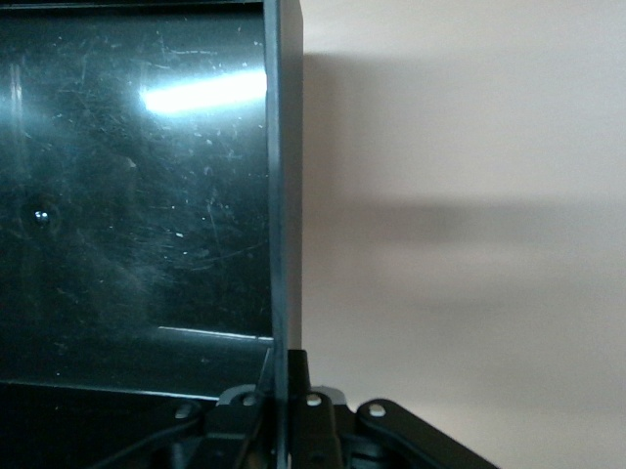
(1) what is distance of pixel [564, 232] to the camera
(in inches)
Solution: 10.0 inches
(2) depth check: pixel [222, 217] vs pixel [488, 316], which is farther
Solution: pixel [488, 316]
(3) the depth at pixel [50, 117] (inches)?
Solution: 7.6 inches
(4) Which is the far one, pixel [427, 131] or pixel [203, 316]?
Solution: pixel [427, 131]
